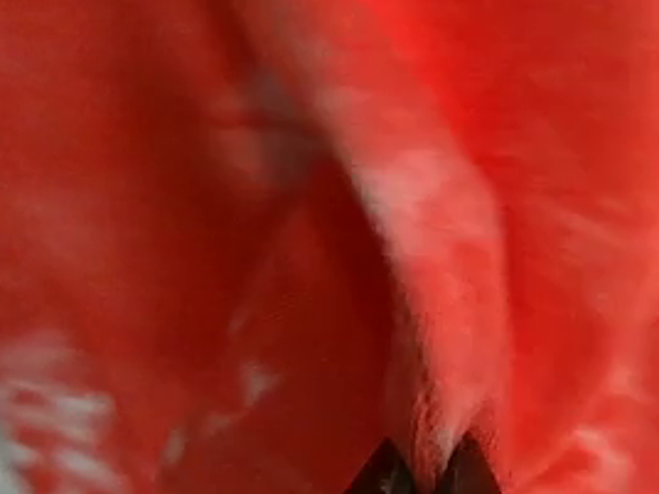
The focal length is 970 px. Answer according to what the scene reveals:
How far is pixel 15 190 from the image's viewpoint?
6.56 inches

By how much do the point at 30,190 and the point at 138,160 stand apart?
1.8cm

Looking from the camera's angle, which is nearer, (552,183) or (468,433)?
(468,433)

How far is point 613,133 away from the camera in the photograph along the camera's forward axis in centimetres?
16.4

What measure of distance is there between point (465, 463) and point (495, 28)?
0.239 feet

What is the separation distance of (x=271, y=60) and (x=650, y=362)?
0.098 metres

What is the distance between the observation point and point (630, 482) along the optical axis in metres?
0.201

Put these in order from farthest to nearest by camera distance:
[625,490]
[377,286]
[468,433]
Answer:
[625,490]
[377,286]
[468,433]

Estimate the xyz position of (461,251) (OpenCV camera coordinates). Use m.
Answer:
(0.022, 0.001, 0.158)

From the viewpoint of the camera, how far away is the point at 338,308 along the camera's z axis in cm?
16.6

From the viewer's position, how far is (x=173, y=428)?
0.184 meters

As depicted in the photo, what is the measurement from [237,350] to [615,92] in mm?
80

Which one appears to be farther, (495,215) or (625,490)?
(625,490)

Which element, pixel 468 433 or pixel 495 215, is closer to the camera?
pixel 468 433

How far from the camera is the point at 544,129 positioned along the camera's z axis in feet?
0.535

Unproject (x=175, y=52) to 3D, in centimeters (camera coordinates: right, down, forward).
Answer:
(-2.3, -3.0, 16.0)

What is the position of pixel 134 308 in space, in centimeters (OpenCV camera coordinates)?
(-3.4, 1.1, 17.6)

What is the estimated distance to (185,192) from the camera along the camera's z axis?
0.169 metres

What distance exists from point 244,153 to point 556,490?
0.308ft

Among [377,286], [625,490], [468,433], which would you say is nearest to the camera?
[468,433]

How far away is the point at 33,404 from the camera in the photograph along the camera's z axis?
0.182m

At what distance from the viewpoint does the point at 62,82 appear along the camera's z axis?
0.162m
